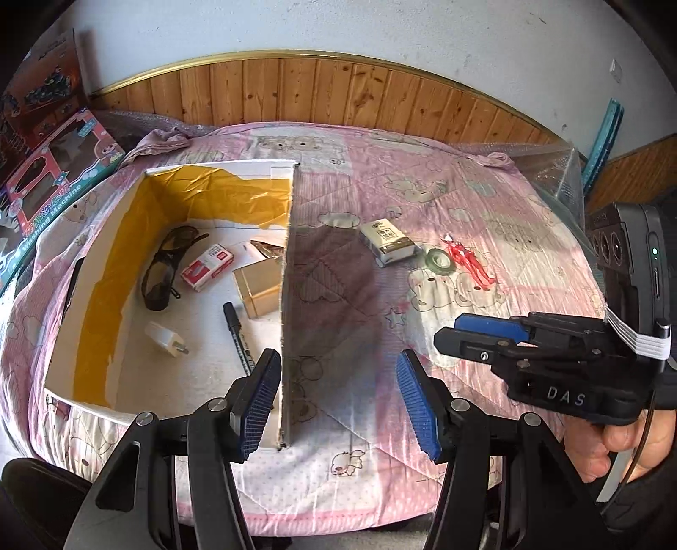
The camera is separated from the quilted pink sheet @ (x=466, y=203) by 51.7 centimetres.
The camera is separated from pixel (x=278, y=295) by 28.2 centimetres.
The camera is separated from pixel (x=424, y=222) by 44.6 centimetres.
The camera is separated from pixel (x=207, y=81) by 44.7 centimetres.
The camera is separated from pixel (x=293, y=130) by 58.6 centimetres.
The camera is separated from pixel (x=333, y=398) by 25.9 centimetres.
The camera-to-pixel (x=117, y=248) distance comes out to 22.9 centimetres.
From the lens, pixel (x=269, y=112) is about 56.6 centimetres away.
